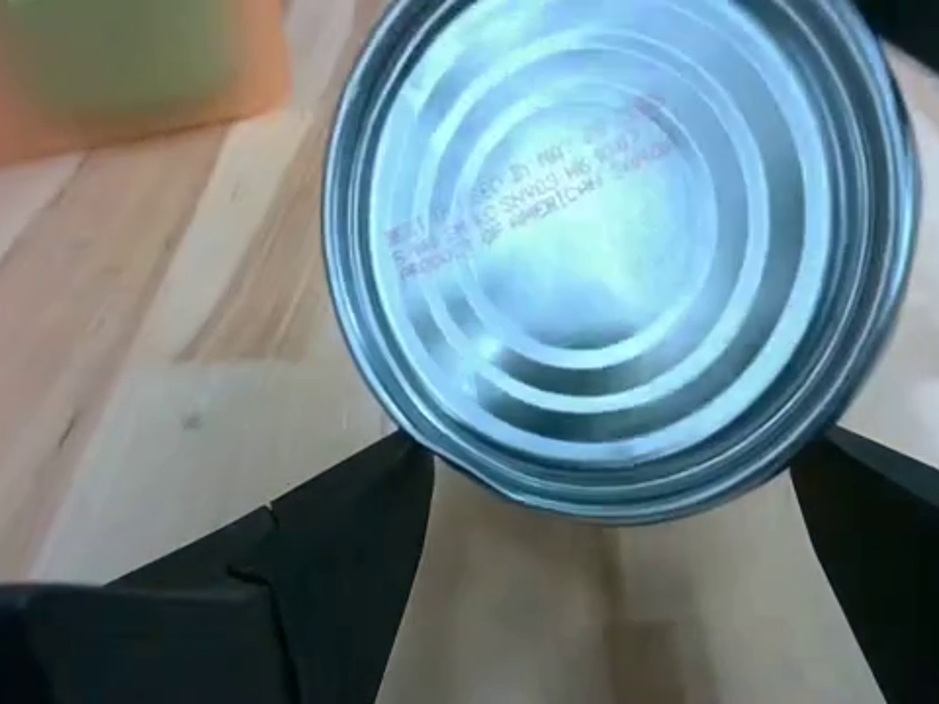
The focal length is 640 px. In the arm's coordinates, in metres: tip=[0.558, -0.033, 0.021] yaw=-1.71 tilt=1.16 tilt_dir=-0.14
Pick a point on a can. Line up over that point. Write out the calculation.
Can: pixel (713, 292)
Where the gripper would land: (628, 455)
Error right in the image ≈ 0.012 m
Error up in the image ≈ 0.011 m
Image right, in the arm's axes = (cos(yaw), sin(yaw)) = (cos(-1.71), sin(-1.71)) = (-0.139, -0.990)
Image up, in the arm's axes = (-sin(yaw), cos(yaw)) = (0.990, -0.139)
Move = error right × image right + error up × image up = 0.012 × (-0.139, -0.990) + 0.011 × (0.990, -0.139) = (0.009, -0.013) m
Goal = tip + move = (0.558, -0.033) + (0.009, -0.013) = (0.567, -0.046) m
Length of the move = √(0.009² + (-0.013)²) = 0.016 m
Lined up before moving (within 0.02 m)? 0.016 < 0.02, so yes
